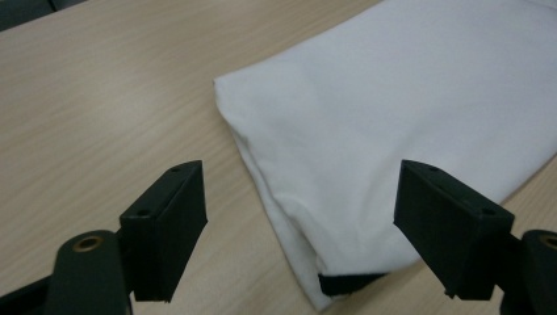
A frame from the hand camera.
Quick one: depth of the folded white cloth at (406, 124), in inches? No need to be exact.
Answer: 8
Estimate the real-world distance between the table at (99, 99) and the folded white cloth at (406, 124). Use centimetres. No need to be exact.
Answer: 24
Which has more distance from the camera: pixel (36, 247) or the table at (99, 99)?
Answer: table at (99, 99)
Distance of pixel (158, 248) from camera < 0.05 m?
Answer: no
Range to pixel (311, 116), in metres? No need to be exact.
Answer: 0.21
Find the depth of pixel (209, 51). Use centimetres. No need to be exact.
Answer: 26
